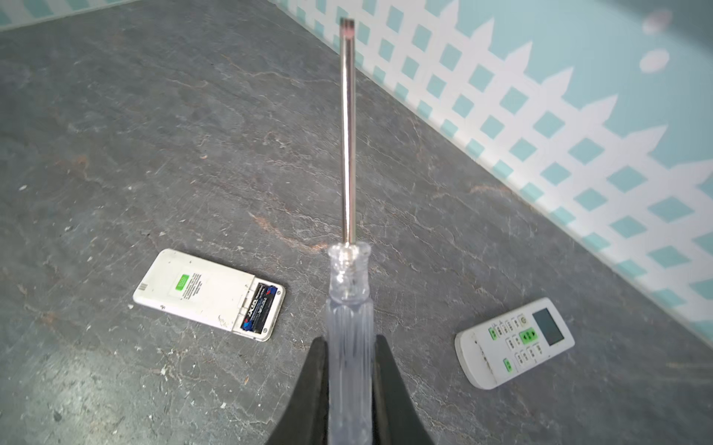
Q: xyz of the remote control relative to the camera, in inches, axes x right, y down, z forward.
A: -5.7, 3.1, 10.1
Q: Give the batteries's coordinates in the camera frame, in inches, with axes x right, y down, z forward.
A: -3.7, 3.7, 10.3
